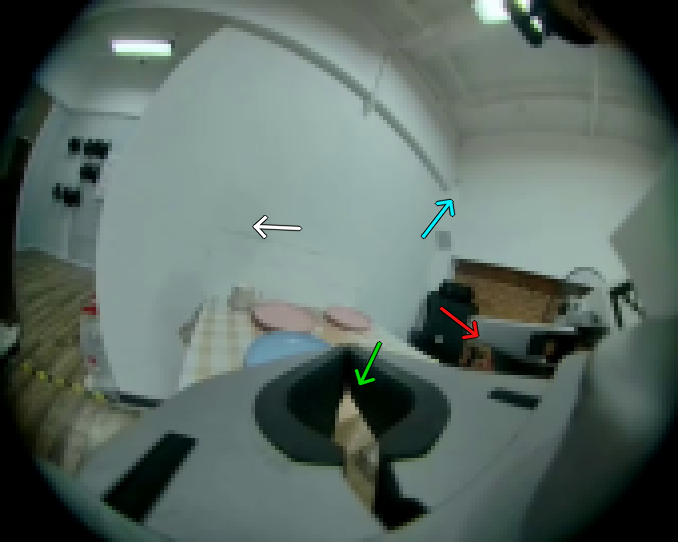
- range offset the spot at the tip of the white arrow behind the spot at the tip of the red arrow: 500mm
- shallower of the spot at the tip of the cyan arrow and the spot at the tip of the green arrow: The spot at the tip of the green arrow
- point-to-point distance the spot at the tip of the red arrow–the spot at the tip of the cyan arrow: 1996mm
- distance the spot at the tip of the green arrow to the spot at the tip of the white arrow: 712mm
